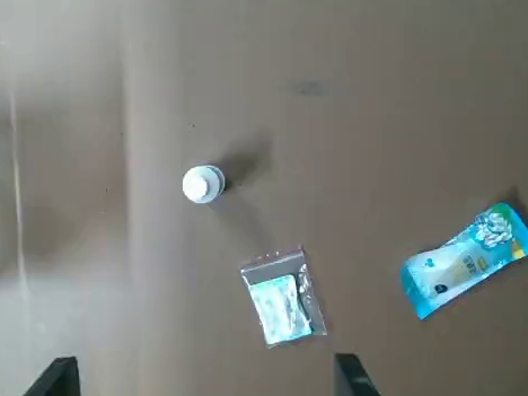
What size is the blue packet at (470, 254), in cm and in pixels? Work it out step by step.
True span ~ 17.0 cm
Endpoints: (405, 293), (524, 223)
Span in the image = sqrt((524 - 405)**2 + (293 - 223)**2) = 138 px
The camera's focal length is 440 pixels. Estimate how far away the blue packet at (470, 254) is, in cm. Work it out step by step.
Distance = focal length * true span / span in the image = 440 * 17.0 / 138 = 54.2 cm
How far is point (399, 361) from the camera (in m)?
0.596
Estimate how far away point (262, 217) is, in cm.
59.5
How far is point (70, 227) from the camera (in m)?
0.629
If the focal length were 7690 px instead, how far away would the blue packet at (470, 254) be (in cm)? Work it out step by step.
Distance = focal length * true span / span in the image = 7690 * 17.0 / 138 = 947.3 cm
